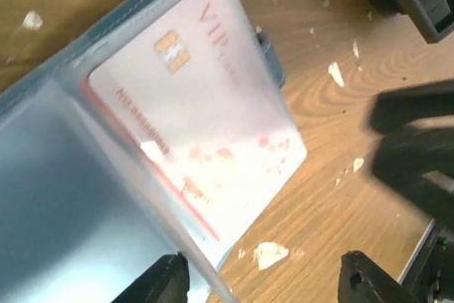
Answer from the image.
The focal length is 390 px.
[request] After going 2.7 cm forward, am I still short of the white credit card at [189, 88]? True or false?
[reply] true
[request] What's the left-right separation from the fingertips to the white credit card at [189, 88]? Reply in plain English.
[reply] Measured left/right from the fingertips, the white credit card at [189, 88] sits 2.4 cm left.
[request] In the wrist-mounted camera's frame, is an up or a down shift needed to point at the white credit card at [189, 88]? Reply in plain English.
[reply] In image space, the end effector points at the white credit card at [189, 88] after moving up.
